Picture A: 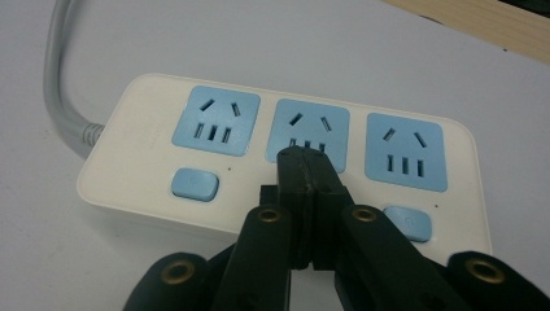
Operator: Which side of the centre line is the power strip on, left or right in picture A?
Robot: left
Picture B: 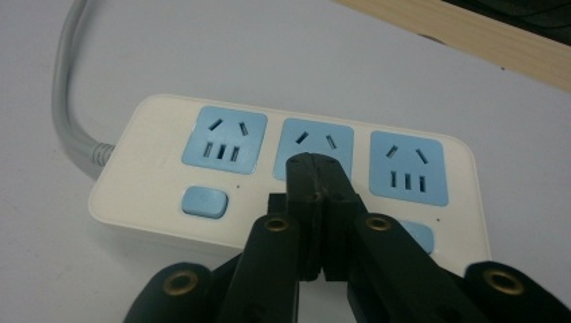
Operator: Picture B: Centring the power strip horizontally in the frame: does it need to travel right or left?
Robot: right
